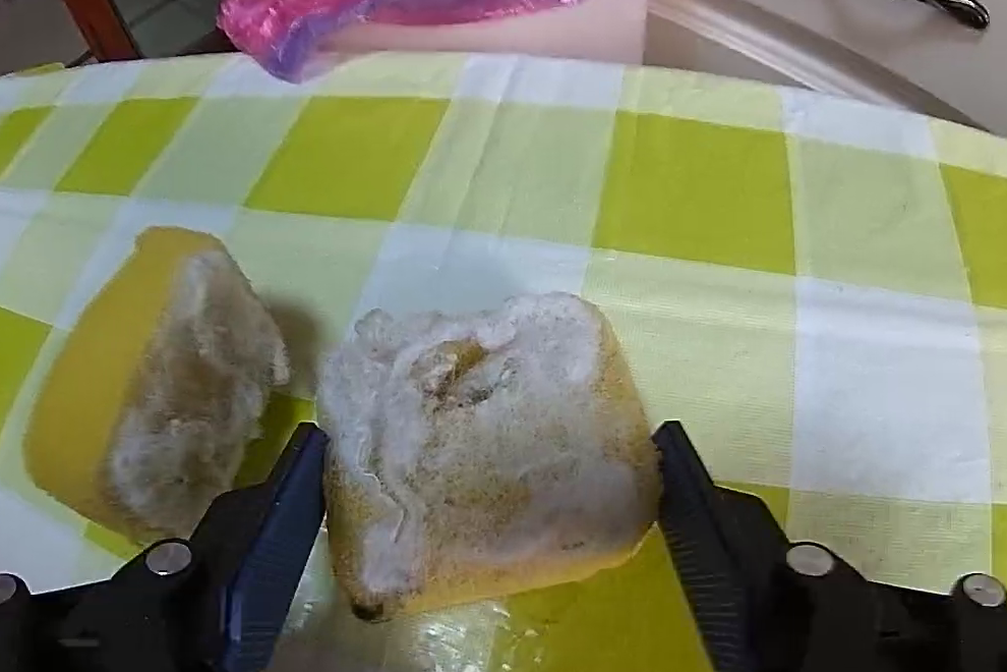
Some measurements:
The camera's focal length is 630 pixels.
The physical width of the worn sponge seen at (493, 456) comes out to 6 cm.
From the viewpoint of this photo, the worn sponge seen at (493, 456) is 11 cm away.
